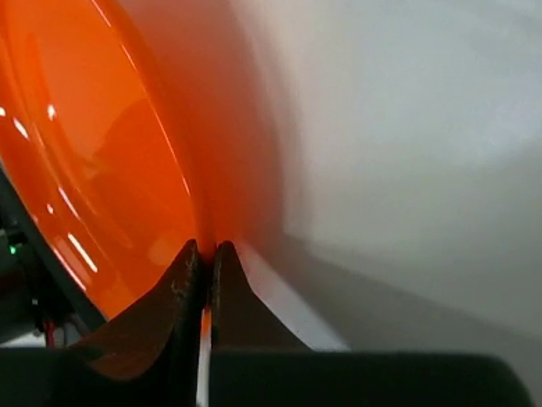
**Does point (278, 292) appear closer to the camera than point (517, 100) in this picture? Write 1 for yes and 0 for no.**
0

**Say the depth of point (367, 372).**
34 millimeters.

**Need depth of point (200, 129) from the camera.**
159 millimeters from the camera.

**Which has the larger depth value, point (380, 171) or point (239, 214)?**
Looks like point (239, 214).

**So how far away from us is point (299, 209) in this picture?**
Close to 136 millimeters.

